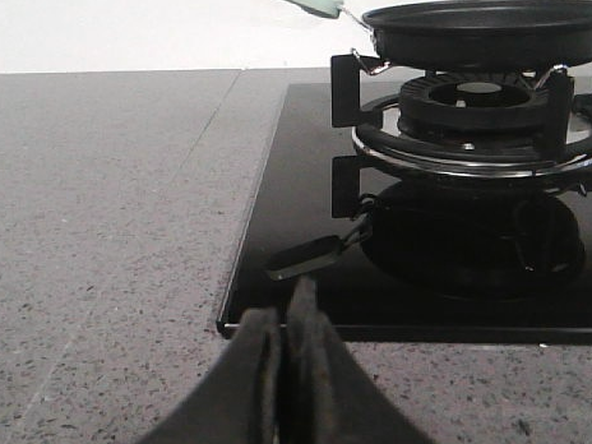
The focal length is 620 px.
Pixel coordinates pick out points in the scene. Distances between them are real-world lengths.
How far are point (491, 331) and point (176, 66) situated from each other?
22.14 inches

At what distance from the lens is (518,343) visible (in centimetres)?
24.4

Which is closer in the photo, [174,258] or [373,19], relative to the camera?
[174,258]

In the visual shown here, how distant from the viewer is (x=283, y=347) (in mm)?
117

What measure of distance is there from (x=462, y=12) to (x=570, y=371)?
1.117ft

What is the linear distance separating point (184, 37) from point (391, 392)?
1.874ft

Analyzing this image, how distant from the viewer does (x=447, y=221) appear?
330 mm

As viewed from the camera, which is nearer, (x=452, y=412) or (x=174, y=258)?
(x=452, y=412)

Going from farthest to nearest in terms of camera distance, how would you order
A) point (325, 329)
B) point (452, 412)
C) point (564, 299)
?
point (564, 299), point (452, 412), point (325, 329)

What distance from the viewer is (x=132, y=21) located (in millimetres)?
695

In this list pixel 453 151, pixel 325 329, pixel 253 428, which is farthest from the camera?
pixel 453 151

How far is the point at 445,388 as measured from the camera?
222mm

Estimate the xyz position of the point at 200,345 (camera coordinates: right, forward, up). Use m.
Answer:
(-0.038, 0.249, -0.049)

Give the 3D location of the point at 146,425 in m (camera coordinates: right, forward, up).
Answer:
(-0.050, 0.210, -0.068)

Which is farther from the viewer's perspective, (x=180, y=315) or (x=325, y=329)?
(x=180, y=315)

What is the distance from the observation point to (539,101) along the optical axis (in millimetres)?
393

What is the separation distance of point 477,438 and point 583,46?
25.0cm

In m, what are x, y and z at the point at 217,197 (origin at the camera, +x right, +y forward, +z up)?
(-0.048, 0.382, 0.015)

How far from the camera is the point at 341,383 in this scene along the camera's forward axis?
0.090 metres

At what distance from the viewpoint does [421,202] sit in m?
0.353

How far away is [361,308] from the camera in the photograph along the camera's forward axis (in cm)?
26.1

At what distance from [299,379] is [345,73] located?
13.48 inches

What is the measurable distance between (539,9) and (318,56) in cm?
28.6
